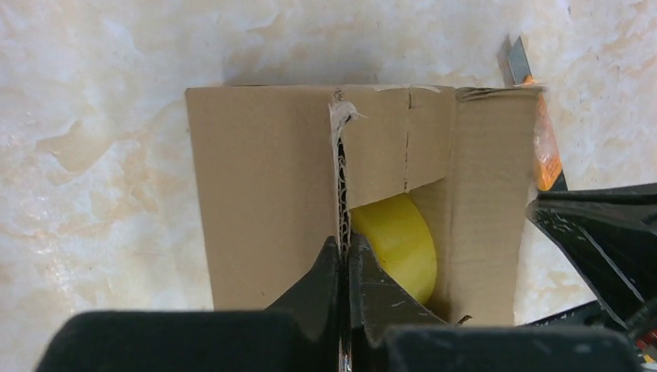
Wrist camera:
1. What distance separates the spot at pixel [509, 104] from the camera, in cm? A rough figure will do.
22 cm.
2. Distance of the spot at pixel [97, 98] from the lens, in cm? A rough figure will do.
27 cm.
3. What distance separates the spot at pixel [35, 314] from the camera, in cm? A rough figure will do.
28 cm.
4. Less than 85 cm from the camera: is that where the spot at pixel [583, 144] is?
Yep.
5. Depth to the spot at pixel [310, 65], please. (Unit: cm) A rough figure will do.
30 cm.
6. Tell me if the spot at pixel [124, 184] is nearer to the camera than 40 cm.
Yep.
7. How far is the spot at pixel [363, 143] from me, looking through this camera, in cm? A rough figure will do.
16 cm.
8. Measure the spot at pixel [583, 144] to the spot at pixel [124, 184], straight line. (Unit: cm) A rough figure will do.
40 cm.
